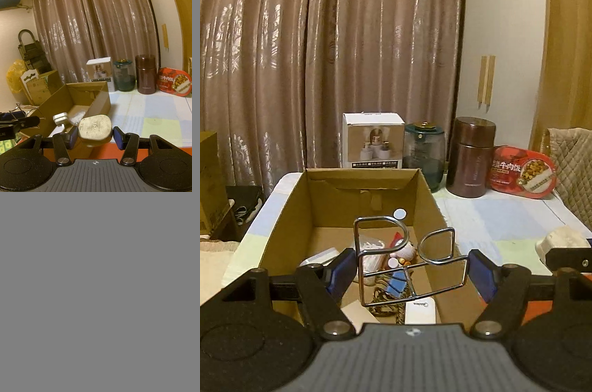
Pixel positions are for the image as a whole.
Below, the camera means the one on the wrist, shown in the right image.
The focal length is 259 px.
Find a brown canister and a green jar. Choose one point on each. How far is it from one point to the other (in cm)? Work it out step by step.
Brown canister: pixel (472, 156), depth ≈ 62.6 cm
Green jar: pixel (423, 151), depth ≈ 62.2 cm
Offset in the image plane ≈ 12.1 cm
Depth offset = 62.6 − 62.2 = 0.4 cm
Total distance = √(offset in the image plane² + depth offset²) = √(12.1² + 0.4²) = 12.1 cm
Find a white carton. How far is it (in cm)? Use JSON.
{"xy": [373, 140], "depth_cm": 57.1}
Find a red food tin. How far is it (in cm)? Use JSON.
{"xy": [522, 173], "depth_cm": 67.8}
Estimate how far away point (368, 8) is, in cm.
118.8
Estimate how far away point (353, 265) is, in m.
0.127
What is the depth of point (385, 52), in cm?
130.0
